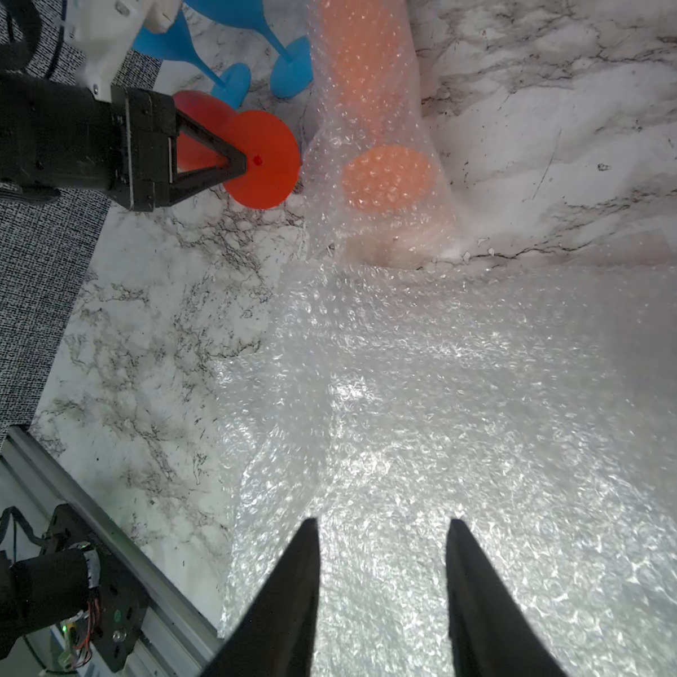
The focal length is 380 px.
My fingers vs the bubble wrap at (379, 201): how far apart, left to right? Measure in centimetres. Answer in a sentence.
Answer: Compared with the fingertips, the bubble wrap at (379, 201) sits off to the side by 0.4 centimeters left.
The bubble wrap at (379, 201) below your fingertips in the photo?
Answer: No.
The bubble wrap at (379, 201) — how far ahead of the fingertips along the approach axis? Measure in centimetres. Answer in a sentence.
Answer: Looking down the gripper's axis, the fingertips are behind the bubble wrap at (379, 201) by 21.5 centimeters.
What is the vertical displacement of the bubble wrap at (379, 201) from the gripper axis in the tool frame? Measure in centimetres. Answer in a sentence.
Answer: In the gripper's frame, the bubble wrap at (379, 201) sits relative to its pointing line, up or down, at 4.3 centimeters up.
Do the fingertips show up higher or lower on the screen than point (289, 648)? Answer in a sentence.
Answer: The fingertips are higher in the image.
